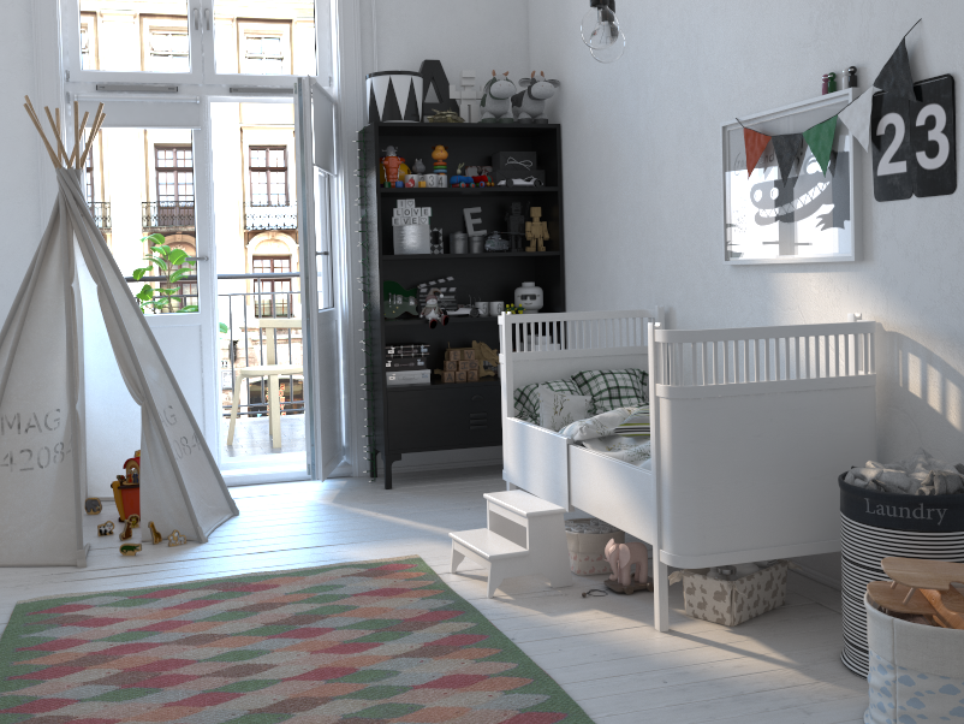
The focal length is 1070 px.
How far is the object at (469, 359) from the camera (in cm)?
522.3
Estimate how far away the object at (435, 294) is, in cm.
520.4
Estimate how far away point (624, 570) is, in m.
3.187
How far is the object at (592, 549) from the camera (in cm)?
352.0
